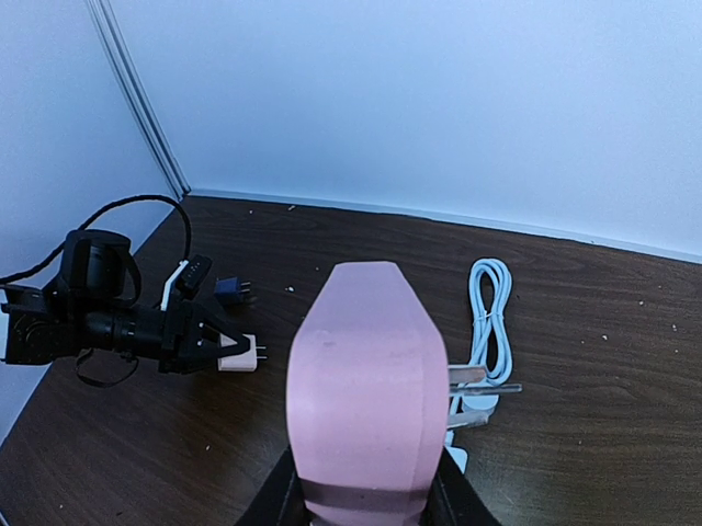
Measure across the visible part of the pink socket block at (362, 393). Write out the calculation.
Physical size ≈ 3.1 cm
Edges: (286, 393), (448, 393)
Size in the image = 448 − 286 = 162 px
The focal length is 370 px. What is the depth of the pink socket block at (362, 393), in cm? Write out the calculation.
Distance = focal length × physical size / size in the image = 370 × 3.1 / 162 = 7.1 cm
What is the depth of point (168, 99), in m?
0.604
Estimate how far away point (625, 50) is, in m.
0.303
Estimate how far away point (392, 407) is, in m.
0.065
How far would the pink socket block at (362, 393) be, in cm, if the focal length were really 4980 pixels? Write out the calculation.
Distance = focal length × physical size / size in the image = 4980 × 3.1 / 162 = 95.3 cm
